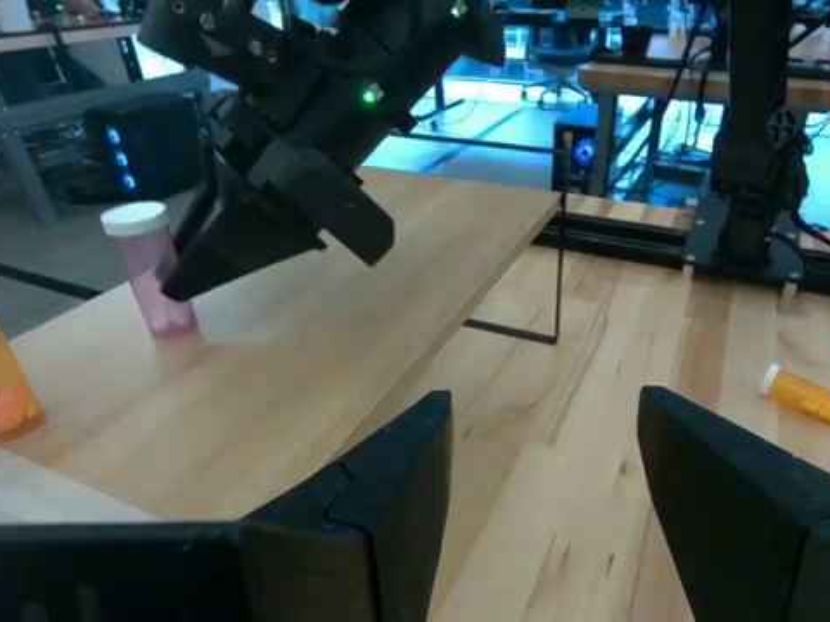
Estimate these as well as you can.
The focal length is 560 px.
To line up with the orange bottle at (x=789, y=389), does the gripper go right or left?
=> right
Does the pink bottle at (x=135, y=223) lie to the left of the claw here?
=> yes
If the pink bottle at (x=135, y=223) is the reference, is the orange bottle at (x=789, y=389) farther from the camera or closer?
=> farther
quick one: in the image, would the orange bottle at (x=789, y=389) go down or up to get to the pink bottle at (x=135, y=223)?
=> up
